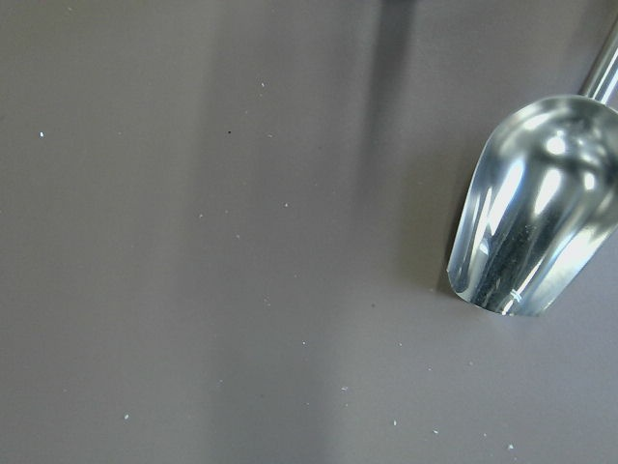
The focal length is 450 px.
How far is the spot at (548, 26) from me, looking through this camera? No need to be exact.
Answer: 32 centimeters.
the depth at the spot at (437, 63)? No need to be exact.
Answer: 32 centimeters.
What depth would a depth sensor at the camera report for the spot at (440, 272)? No need to be exact.
Answer: 32 centimeters.
Farther one, the spot at (89, 159) or the spot at (556, 291)?
Answer: The spot at (89, 159).
How far apart are the spot at (437, 63) and the spot at (371, 299) in real space, point to point? No need to be exact.
Answer: 18 centimeters.
Give me the direct distance from the spot at (89, 159) to the spot at (210, 313). No need to be exact.
Answer: 15 centimeters.
